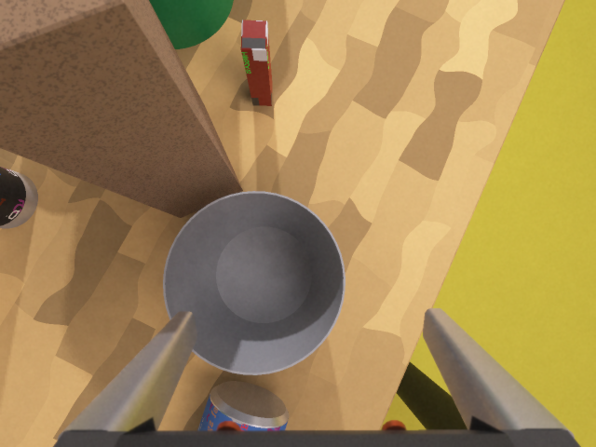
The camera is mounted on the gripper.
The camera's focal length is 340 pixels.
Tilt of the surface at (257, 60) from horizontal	90°
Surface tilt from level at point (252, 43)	1°
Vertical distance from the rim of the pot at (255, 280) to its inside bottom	9.1 centimetres
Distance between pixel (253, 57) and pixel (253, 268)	17.5 centimetres
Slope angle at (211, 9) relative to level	89°
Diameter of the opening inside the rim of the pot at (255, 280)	11.5 centimetres
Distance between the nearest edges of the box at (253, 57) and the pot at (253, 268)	10.5 centimetres
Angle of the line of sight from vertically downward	6°
